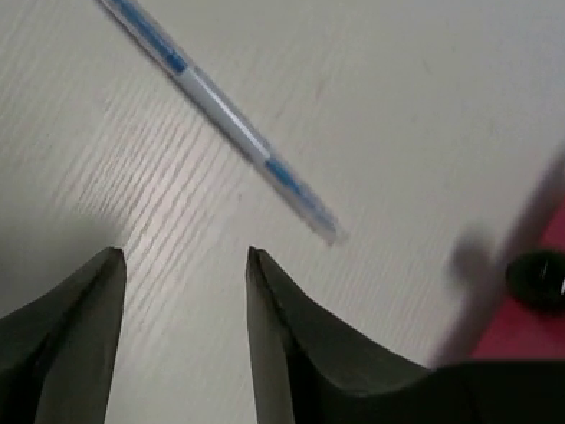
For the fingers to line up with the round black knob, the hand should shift 151 millimetres right.
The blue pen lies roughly 91 millimetres from the fingertips.
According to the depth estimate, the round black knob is 241 millimetres from the camera.
